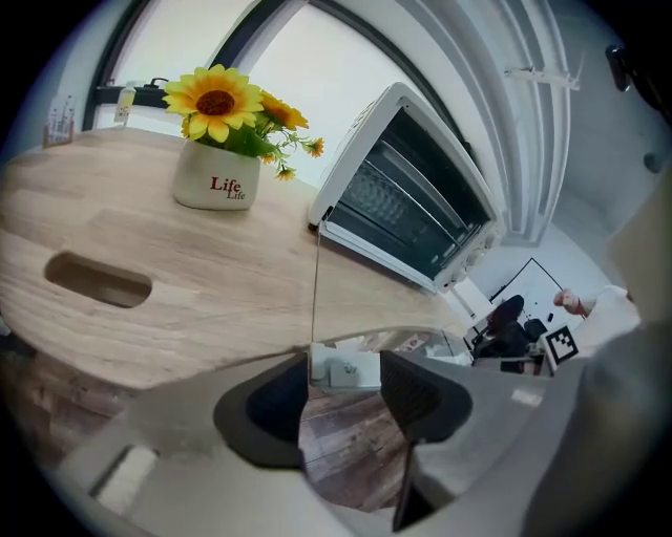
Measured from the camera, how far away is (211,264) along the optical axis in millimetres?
115

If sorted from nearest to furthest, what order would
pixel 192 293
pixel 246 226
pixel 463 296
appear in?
pixel 192 293 → pixel 246 226 → pixel 463 296

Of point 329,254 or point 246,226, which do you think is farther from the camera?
point 329,254

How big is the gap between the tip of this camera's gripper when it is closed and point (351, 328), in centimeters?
4.7

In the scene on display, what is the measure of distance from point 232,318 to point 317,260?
0.446 feet

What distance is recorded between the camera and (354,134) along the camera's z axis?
0.176m

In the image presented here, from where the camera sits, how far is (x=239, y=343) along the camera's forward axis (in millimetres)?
88

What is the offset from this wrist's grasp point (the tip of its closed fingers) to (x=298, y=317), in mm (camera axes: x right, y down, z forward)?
(-42, -13, 21)

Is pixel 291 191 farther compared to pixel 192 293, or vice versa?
pixel 291 191

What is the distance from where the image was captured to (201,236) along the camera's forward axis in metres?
0.127

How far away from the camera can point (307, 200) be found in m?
0.420

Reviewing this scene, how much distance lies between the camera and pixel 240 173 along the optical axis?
0.161 meters

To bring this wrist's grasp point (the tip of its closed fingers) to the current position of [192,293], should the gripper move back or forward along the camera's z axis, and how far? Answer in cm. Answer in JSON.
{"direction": "back", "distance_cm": 2.1}

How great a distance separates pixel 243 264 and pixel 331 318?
100mm

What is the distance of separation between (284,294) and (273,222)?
0.448 ft

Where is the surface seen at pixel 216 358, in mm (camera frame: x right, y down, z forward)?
(-72, 52, 73)

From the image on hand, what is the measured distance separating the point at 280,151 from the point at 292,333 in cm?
24.8

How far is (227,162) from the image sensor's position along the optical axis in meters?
0.139

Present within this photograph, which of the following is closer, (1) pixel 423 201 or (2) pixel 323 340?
(2) pixel 323 340

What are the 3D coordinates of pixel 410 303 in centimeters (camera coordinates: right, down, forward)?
(13.4, 6.2, 28.0)

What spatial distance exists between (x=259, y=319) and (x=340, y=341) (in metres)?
0.073

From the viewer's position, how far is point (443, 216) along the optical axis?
286 mm

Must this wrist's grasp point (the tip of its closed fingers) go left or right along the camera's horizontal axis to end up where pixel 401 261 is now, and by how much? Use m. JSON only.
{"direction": "right", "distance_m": 0.130}

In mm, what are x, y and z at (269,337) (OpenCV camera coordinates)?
(-50, 48, 103)

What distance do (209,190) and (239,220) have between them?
5.4cm

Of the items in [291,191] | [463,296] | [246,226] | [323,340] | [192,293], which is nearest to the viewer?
[192,293]

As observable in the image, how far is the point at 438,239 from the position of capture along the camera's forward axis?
12.82 inches
